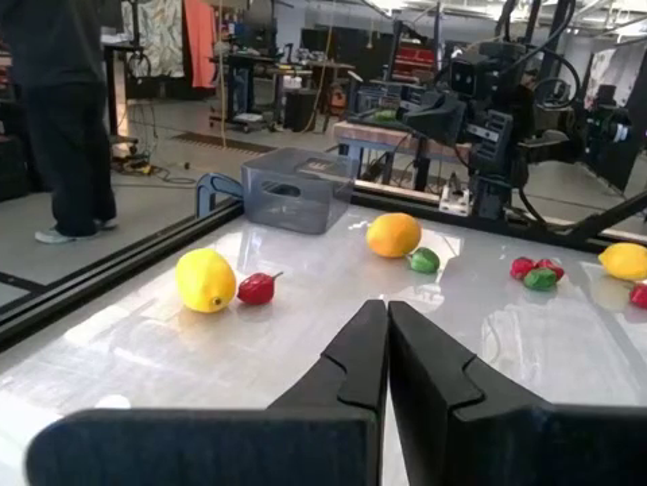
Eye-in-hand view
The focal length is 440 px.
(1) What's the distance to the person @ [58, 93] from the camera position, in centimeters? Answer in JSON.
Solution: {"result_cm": 201.4}
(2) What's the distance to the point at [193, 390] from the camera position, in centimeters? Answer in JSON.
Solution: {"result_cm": 31.6}
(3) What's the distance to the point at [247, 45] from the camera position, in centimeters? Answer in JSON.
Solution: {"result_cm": 497.4}
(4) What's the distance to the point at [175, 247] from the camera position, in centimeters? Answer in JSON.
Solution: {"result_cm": 52.5}
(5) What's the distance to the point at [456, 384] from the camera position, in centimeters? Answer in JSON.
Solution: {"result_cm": 6.3}
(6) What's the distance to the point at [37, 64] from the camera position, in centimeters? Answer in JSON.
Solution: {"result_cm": 195.2}
